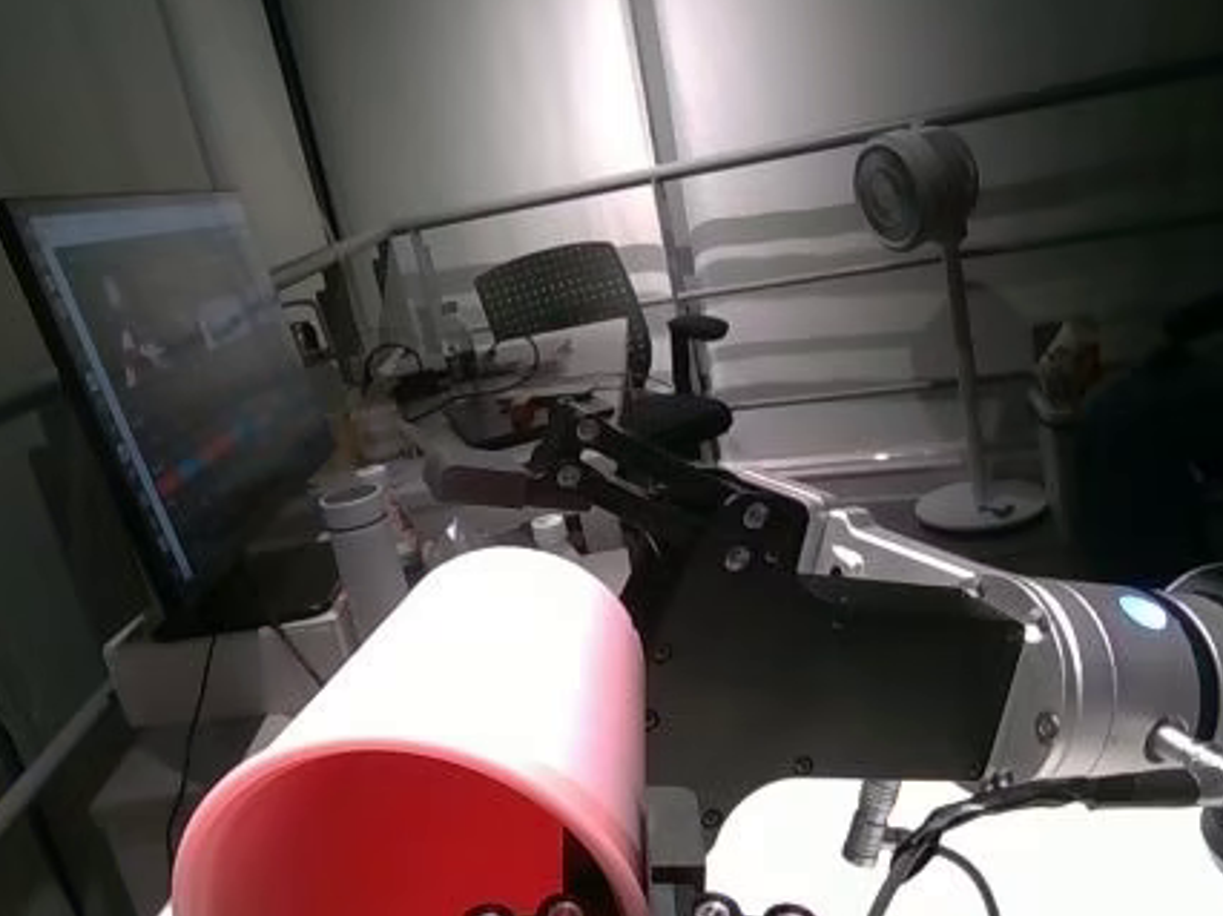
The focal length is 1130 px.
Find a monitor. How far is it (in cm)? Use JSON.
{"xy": [162, 320], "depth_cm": 110.0}
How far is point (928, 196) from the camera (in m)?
2.377
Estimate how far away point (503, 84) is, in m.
2.992
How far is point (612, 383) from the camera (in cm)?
196.0
